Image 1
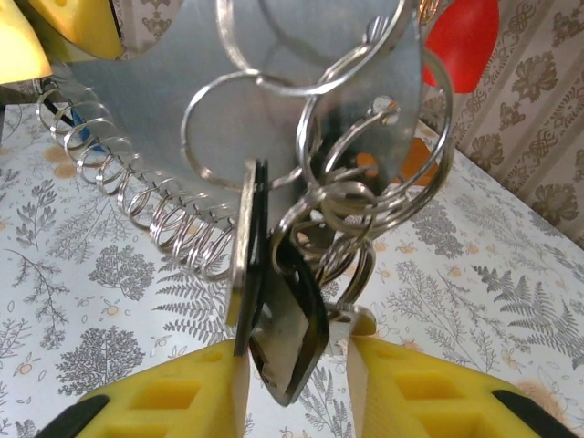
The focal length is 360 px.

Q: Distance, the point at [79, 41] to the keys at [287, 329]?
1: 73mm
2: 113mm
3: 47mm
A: 2
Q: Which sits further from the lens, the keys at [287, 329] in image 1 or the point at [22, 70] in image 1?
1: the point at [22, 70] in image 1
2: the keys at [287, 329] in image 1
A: 1
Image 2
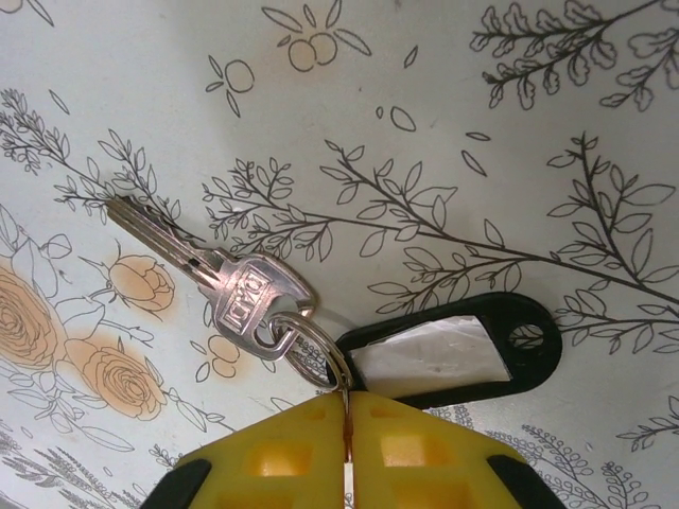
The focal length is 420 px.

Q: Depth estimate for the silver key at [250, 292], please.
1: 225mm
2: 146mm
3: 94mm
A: 3
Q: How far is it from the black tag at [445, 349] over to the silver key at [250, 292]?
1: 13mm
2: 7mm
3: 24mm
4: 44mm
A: 4
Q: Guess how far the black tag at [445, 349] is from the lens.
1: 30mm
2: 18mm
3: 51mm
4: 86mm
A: 4
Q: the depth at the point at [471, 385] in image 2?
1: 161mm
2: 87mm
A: 2
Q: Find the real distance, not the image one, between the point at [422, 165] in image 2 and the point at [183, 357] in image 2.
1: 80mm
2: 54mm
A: 1
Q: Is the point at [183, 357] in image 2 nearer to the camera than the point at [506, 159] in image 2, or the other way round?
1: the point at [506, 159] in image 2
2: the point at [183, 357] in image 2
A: 1
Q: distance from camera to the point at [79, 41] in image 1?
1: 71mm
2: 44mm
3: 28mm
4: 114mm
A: 4
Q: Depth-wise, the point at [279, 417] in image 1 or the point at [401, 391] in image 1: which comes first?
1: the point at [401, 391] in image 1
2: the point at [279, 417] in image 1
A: 1
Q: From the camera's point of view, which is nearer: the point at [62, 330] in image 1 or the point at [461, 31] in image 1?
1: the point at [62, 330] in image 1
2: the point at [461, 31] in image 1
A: 1
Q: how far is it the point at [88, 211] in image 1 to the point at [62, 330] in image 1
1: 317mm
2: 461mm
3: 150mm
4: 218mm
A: 3
